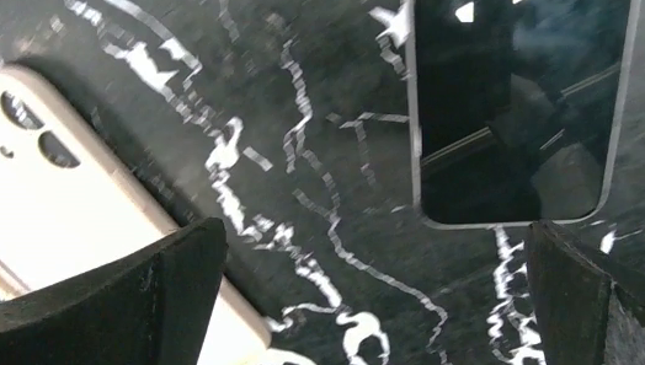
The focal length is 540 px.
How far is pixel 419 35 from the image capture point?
0.171 m

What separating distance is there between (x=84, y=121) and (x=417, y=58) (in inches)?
4.68

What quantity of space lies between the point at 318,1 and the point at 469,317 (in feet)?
0.485

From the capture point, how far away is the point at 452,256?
0.215 m

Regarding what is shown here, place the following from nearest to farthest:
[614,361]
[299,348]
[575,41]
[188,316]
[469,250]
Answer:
[614,361] < [188,316] < [575,41] < [469,250] < [299,348]

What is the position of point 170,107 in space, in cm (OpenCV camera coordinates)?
(-5.2, -2.7, 19.6)

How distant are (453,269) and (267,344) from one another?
88 mm

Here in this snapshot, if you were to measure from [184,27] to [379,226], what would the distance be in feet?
0.331

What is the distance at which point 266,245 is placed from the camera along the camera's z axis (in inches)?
8.74

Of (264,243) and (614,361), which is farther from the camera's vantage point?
(264,243)

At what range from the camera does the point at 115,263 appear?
0.382 feet

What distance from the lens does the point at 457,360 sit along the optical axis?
244 mm

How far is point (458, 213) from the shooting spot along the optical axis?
0.201 metres

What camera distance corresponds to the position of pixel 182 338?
0.418ft

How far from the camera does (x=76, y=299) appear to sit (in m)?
0.095

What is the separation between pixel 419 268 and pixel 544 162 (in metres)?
0.068

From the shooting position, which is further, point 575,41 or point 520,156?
point 520,156

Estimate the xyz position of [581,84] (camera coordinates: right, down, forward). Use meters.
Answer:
(0.089, -0.034, 0.171)

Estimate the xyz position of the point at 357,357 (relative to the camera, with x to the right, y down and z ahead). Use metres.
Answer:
(0.017, 0.081, 0.249)

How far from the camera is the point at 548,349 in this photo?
123 millimetres

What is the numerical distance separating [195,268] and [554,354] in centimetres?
8.8

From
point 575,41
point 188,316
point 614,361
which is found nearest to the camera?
point 614,361

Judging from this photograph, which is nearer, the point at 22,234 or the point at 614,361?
the point at 614,361
